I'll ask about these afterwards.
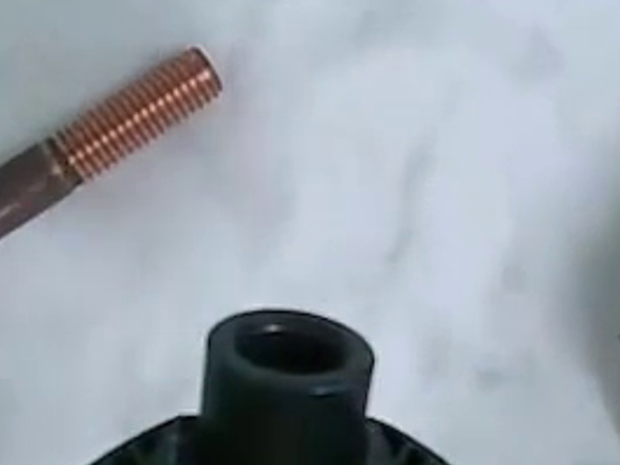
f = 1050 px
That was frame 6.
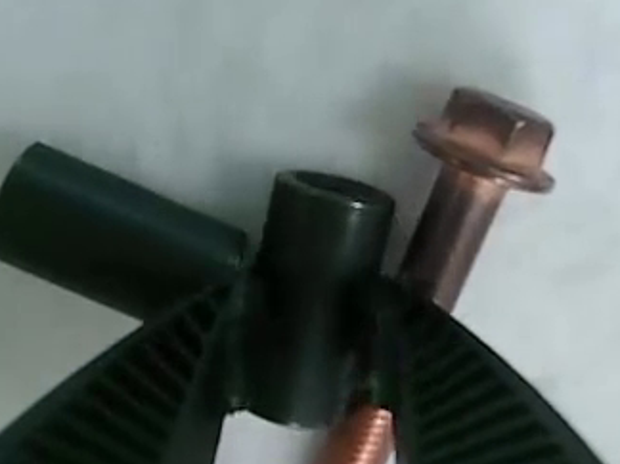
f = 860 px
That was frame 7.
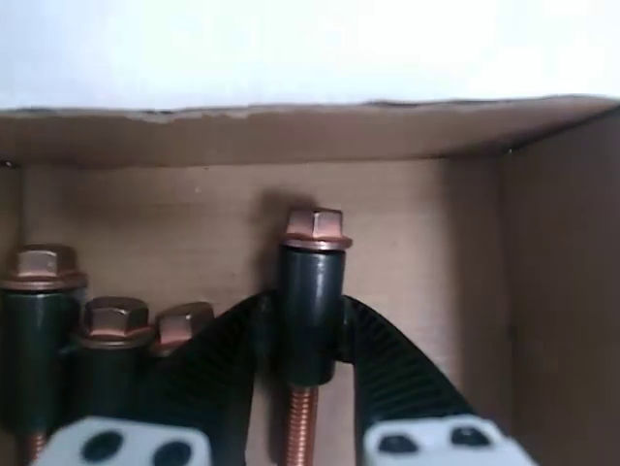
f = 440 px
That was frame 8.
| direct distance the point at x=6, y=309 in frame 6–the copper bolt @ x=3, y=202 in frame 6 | 0.8in |
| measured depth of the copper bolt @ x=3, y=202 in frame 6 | 6.3in |
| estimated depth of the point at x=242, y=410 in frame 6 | 4.6in |
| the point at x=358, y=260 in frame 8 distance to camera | 5.6in |
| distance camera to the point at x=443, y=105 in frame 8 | 3.6in |
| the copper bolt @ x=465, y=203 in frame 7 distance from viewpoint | 4.8in |
